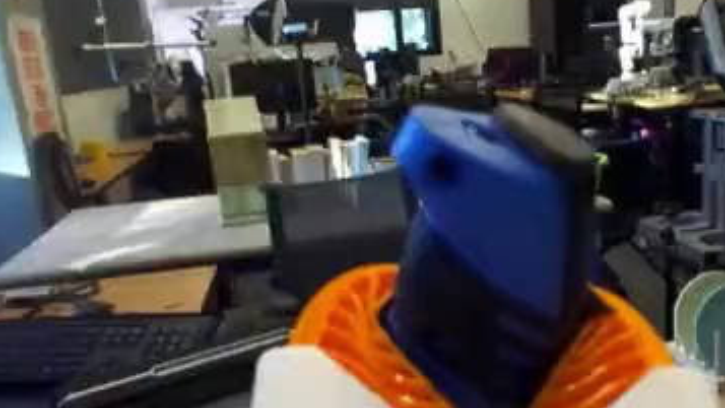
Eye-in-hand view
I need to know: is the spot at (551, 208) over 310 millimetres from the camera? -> no
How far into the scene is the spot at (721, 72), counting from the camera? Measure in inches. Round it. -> Estimated at 162 inches.
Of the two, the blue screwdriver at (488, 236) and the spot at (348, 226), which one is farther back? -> I think the spot at (348, 226).
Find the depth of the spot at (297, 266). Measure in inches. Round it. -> 71 inches from the camera.
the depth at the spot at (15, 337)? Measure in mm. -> About 1127 millimetres from the camera.
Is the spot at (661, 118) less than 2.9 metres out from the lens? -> no
